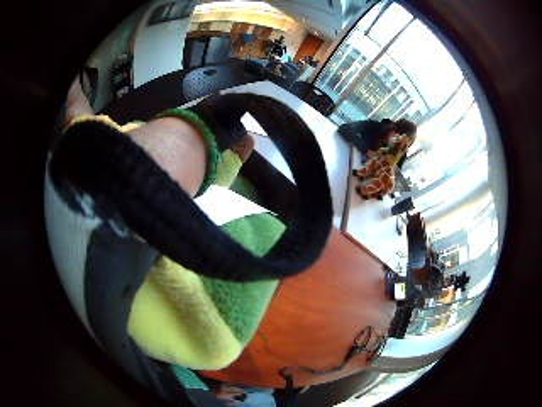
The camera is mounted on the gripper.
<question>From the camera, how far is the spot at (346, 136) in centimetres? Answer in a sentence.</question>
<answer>Relative to the camera, the spot at (346, 136) sits at a depth of 77.0 centimetres.</answer>
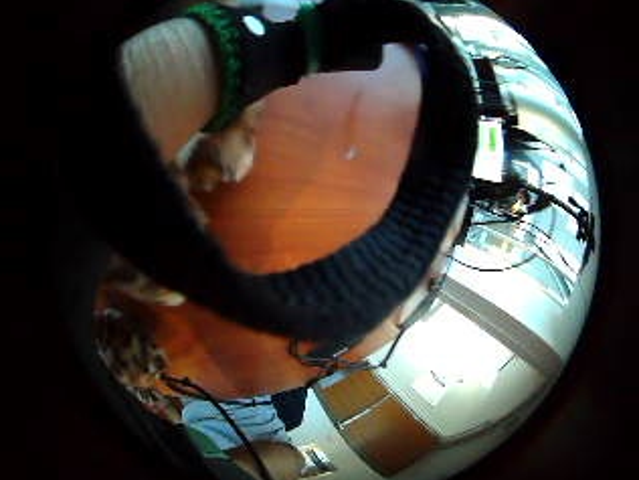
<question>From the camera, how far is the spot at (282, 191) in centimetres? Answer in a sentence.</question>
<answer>Relative to the camera, the spot at (282, 191) sits at a depth of 10.5 centimetres.</answer>
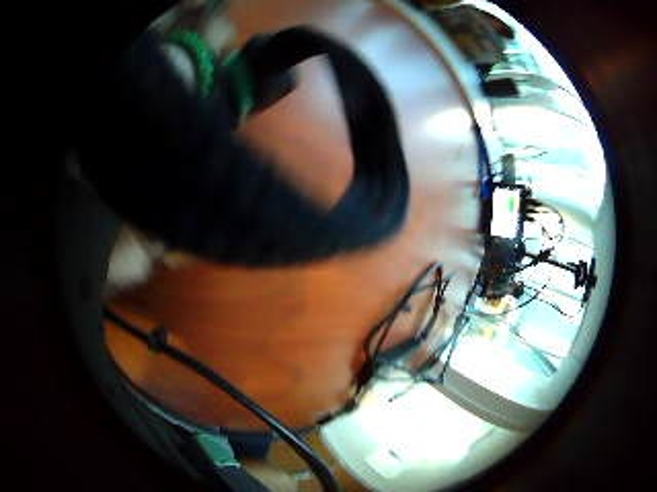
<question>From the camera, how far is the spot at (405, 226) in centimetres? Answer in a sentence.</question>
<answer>Relative to the camera, the spot at (405, 226) sits at a depth of 14.3 centimetres.</answer>
